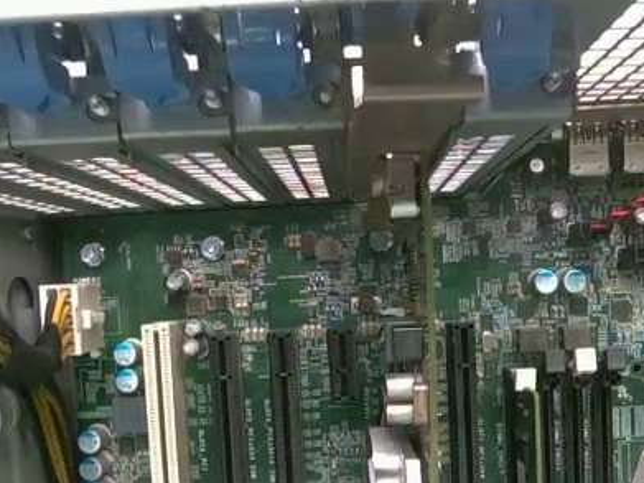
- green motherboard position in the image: <285, 287>
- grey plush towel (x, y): Grey plush towel not visible
